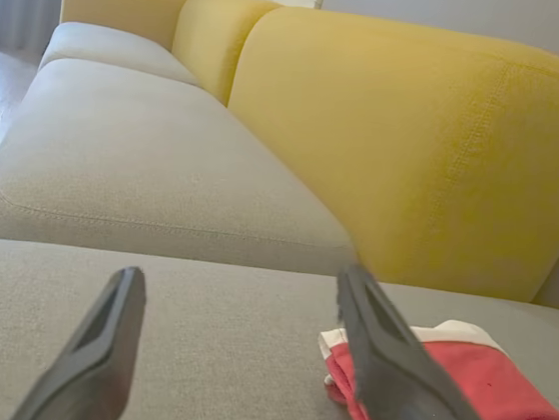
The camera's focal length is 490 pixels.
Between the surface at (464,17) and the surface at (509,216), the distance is 635mm.
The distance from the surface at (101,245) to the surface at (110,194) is 74mm.
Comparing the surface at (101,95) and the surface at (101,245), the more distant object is the surface at (101,95).
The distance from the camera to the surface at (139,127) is 890mm.
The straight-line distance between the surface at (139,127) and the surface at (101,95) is 242mm.
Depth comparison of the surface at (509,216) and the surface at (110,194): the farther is the surface at (509,216).
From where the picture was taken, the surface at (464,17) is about 1193mm away.
